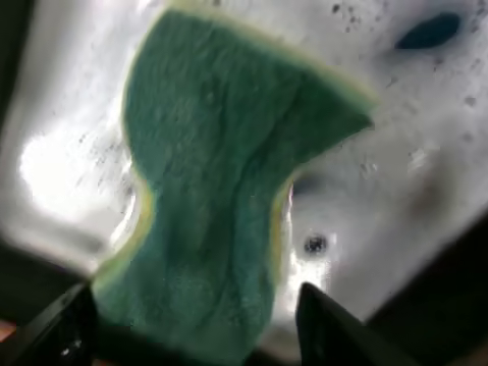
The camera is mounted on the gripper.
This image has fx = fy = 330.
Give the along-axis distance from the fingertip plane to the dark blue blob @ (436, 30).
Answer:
4.4 cm
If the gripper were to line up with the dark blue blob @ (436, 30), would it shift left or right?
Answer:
Right
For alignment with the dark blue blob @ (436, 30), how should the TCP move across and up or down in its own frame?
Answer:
7.7 cm right / 7.0 cm up
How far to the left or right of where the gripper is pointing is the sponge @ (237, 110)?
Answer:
1.4 cm right
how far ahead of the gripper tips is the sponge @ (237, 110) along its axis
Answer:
3.8 cm
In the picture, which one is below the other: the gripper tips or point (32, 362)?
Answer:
Point (32, 362)
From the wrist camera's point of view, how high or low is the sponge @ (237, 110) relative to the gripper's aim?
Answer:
4.6 cm up
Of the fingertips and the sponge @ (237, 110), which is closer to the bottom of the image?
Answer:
The fingertips
